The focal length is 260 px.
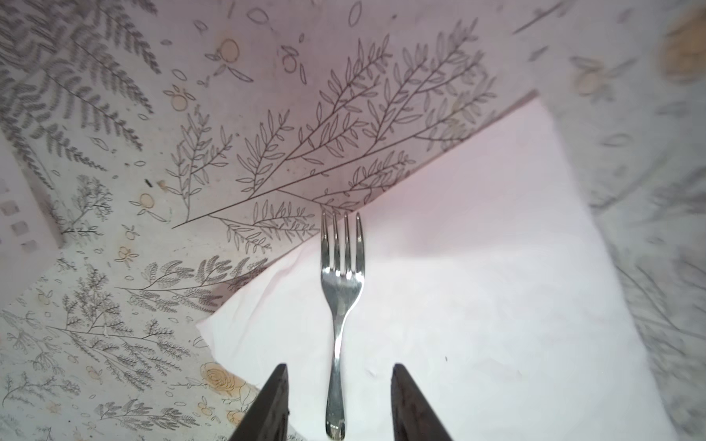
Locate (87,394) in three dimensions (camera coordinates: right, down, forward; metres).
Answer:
(-0.230, 0.141, 0.214)

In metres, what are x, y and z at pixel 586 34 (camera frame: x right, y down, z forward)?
(0.078, -0.058, 0.094)

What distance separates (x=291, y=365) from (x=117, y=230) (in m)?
0.129

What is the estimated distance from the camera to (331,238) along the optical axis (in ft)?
0.430

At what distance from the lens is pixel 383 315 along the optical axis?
0.140 metres

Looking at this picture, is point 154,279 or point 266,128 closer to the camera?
point 266,128

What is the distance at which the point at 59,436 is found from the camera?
0.816ft

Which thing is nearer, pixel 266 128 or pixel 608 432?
pixel 266 128

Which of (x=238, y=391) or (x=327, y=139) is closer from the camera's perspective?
(x=327, y=139)

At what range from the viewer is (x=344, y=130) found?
0.376 feet

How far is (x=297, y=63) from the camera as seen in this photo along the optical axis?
0.108 metres

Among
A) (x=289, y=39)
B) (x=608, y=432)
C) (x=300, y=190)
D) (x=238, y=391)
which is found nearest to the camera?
(x=289, y=39)

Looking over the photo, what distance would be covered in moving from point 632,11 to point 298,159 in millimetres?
124

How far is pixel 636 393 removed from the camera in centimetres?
13.6

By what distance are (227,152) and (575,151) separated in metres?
0.147

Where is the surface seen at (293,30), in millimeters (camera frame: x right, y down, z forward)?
(-24, -70, 105)

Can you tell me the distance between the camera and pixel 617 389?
13.6 centimetres

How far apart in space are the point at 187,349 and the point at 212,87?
0.521 ft

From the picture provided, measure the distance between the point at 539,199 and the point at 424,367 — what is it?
0.099 metres

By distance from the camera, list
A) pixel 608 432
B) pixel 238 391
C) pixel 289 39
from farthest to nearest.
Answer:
pixel 238 391
pixel 608 432
pixel 289 39

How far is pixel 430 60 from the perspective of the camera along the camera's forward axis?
10.2 cm

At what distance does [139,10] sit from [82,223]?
11.9cm

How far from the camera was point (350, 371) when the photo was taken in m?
0.156
